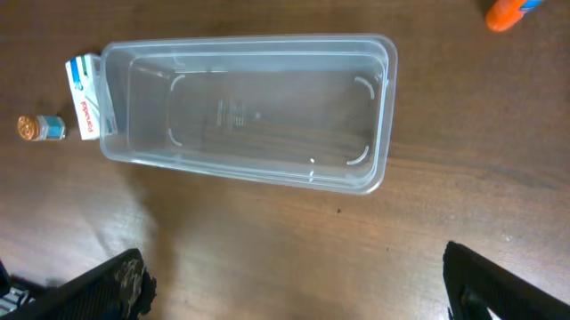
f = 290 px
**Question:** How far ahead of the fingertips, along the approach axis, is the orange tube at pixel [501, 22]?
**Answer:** 0.232 m

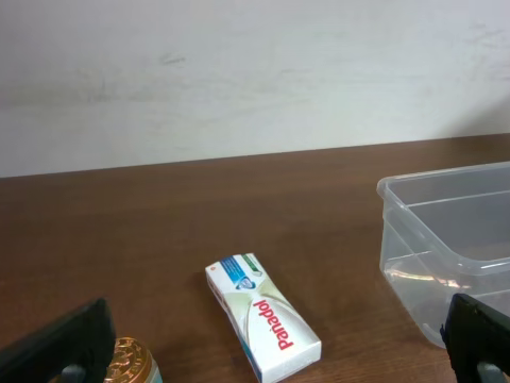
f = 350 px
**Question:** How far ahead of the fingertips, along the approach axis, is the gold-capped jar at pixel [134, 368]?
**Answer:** 0.070 m

